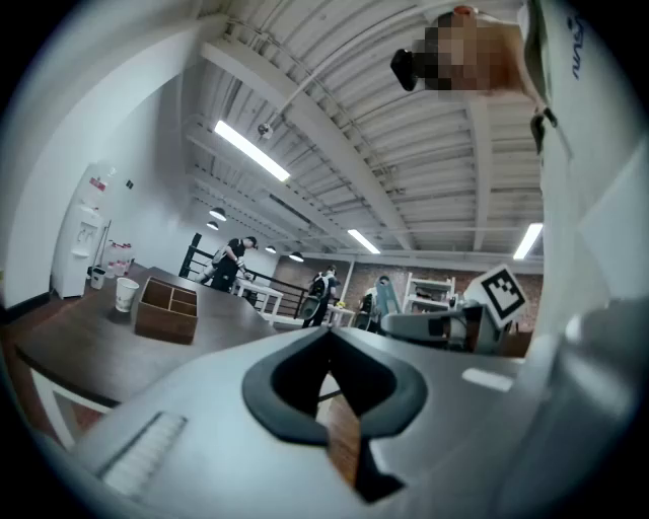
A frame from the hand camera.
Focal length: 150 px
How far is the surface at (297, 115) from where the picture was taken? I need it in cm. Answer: about 118.9 cm
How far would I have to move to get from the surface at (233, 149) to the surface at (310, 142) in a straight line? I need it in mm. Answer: about 1532 mm
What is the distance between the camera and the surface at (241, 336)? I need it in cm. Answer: about 53.4 cm
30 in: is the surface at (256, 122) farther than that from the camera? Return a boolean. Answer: true
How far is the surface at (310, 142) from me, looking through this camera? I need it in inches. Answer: about 72.8 in
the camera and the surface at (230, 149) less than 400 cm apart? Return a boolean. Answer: true
